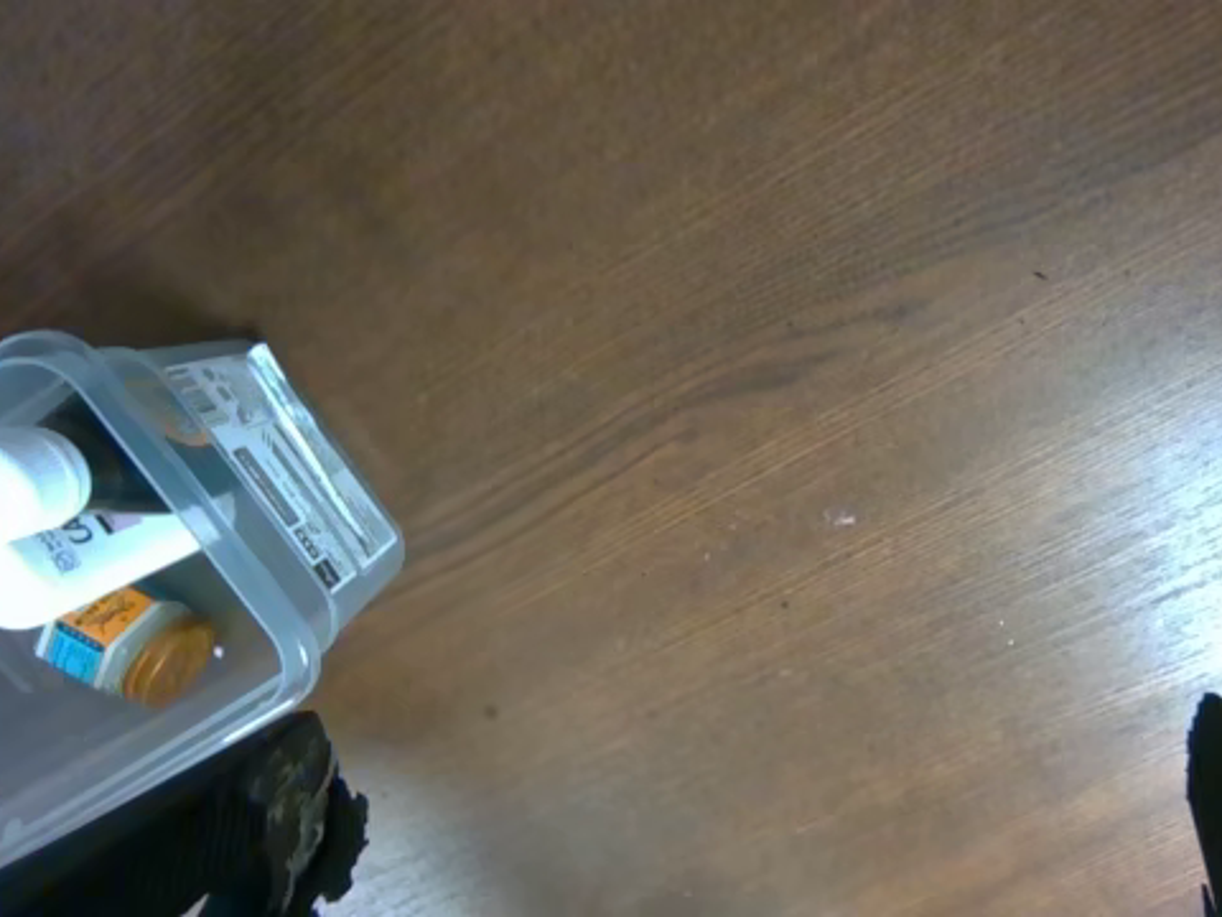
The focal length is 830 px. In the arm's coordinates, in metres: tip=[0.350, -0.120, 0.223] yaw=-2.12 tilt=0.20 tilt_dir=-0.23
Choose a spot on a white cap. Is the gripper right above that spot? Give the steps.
White cap: at (14, 472)
Spot straight below the gripper: (769, 402)
Offset right in the image ≈ -0.203 m
Offset up in the image ≈ -0.001 m
Image right, in the arm's axes = (cos(yaw), sin(yaw)) = (cos(-2.12), sin(-2.12)) = (-0.522, -0.853)
Image up, in the arm's axes = (-sin(yaw), cos(yaw)) = (0.853, -0.522)
Move = offset right · image right + offset up · image up = -0.203 · (-0.522, -0.853) + (-0.001) · (0.853, -0.522) = (0.105, 0.174) m
Goal = tip + move = (0.350, -0.120) + (0.105, 0.174) = (0.455, 0.054) m
Length of the move = √(0.105² + 0.174²) = 0.203 m
Lined up (within 0.02 m)? 0.203 ≥ 0.02, so no
